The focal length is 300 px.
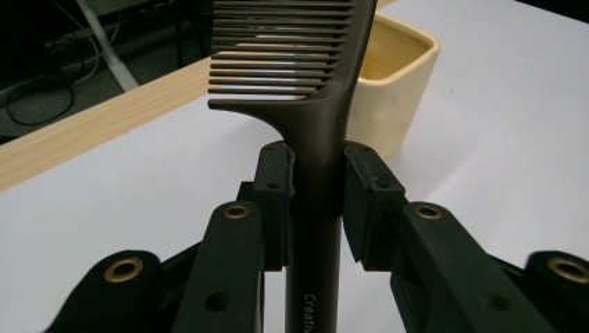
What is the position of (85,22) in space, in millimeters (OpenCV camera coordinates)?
(-1073, -742, 1541)

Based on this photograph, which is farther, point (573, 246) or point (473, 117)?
point (473, 117)

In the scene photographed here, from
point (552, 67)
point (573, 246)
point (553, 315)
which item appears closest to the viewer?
point (553, 315)

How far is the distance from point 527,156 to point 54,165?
469 mm

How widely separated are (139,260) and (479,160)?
0.984 feet

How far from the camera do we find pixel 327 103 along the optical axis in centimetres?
9.5

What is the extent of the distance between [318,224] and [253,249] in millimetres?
43

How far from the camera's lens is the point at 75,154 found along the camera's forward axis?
1.045 feet

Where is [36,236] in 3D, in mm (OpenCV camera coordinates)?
(-202, 56, 235)

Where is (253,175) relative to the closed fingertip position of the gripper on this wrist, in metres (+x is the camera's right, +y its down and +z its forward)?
(-0.046, 0.002, 0.158)

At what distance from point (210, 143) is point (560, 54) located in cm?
45.8

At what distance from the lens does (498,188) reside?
25.9 cm

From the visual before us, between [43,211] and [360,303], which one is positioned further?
[43,211]

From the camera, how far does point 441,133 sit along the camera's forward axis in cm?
30.0

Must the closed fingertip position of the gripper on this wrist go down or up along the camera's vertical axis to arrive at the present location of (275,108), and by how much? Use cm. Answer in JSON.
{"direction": "up", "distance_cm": 2.5}

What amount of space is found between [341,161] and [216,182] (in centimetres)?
18.5

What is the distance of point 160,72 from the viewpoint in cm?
145.7

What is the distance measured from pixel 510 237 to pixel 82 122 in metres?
0.444

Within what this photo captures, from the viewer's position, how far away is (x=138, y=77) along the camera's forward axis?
1436 mm

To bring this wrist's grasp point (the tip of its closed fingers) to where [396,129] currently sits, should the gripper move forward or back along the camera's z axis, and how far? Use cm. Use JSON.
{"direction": "forward", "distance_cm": 12.1}

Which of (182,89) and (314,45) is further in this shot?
(182,89)

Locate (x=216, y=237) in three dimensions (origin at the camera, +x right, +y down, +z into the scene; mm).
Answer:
(-16, 15, 64)

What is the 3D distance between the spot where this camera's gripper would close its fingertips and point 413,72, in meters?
0.123

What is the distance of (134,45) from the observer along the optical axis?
5.320ft

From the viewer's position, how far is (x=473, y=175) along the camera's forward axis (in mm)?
267

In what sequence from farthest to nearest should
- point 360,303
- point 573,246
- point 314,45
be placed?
point 573,246 > point 360,303 > point 314,45

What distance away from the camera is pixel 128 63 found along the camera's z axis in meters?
1.507
